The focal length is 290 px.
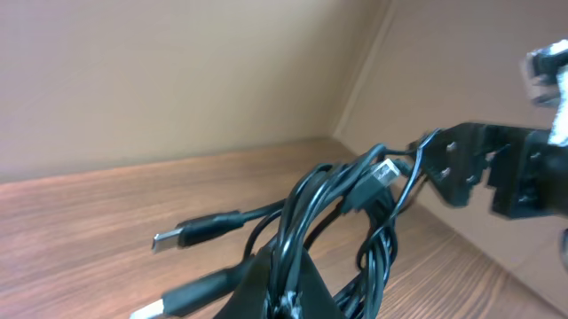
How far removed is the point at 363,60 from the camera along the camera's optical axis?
950 millimetres

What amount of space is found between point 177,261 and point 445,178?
44.0 centimetres

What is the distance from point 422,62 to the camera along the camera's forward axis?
2.659 feet

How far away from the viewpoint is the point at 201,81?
0.656m

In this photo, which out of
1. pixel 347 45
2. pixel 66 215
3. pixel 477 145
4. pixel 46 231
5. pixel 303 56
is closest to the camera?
pixel 477 145

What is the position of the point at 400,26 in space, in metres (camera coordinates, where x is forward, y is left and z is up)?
(0.838, -0.341, 0.394)

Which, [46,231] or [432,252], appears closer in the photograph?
[46,231]

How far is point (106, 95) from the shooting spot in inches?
21.78

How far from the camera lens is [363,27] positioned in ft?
2.831

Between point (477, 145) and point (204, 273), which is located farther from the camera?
point (204, 273)

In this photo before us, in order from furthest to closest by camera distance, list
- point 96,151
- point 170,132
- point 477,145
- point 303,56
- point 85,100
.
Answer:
point 303,56 → point 170,132 → point 96,151 → point 85,100 → point 477,145

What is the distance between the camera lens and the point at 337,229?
0.676 metres

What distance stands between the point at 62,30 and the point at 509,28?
0.893 meters

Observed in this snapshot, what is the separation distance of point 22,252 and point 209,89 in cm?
45.4

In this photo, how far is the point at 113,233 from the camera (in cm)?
50.1

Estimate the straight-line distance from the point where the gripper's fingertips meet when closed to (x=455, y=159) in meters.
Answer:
0.187

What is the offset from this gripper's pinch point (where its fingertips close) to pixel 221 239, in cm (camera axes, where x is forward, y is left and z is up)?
(46.2, 12.2, -12.1)

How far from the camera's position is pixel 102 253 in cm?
46.5

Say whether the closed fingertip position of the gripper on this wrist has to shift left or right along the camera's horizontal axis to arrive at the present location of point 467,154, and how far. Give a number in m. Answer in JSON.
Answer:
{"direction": "right", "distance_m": 0.136}

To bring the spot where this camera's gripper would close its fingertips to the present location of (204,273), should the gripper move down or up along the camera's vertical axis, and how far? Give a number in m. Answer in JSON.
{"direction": "down", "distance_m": 0.160}

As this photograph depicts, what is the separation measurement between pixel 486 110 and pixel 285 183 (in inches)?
21.21

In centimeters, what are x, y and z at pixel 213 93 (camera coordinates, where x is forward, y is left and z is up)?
(69.2, 17.1, 16.1)

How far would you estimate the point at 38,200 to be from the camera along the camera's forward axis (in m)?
0.512

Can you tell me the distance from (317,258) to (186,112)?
0.442 m

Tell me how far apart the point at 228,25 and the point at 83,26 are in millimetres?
266

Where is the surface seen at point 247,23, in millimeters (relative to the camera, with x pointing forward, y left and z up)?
(639, 83, 306)

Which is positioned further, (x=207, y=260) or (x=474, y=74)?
(x=474, y=74)
